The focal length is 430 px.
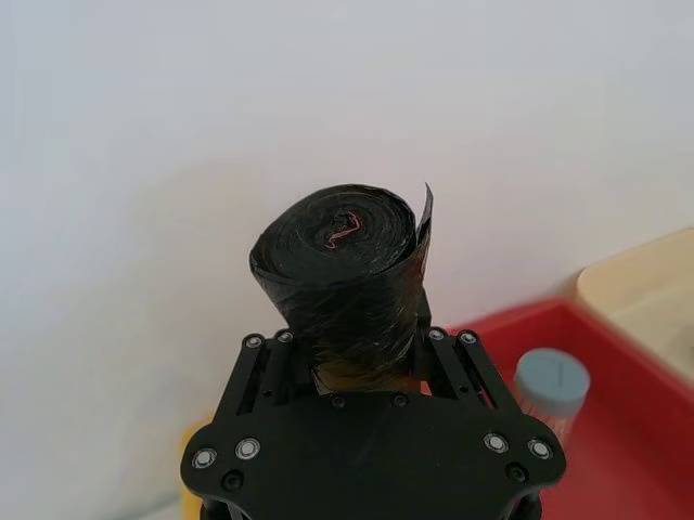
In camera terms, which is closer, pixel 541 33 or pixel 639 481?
pixel 541 33

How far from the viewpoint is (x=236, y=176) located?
24.7cm

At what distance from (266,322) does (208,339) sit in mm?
41

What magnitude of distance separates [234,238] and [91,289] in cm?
8.6

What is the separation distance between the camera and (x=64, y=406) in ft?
0.905

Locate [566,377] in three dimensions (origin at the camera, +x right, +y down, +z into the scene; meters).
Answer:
(0.168, 0.089, 0.323)

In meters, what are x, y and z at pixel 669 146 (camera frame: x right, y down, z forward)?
(0.315, -0.112, 0.411)

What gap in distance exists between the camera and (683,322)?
19.50 inches

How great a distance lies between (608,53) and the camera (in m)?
0.319

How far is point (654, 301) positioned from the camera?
20.23 inches

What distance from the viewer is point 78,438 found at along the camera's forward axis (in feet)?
0.957

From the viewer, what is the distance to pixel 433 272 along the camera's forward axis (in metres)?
0.347

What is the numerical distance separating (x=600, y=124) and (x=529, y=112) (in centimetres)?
8.6

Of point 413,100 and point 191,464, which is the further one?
point 413,100

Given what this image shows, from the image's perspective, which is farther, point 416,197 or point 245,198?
point 416,197

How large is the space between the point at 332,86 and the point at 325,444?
20.6cm

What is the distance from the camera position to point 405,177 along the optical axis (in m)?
0.294

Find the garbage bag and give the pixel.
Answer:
[342,270]
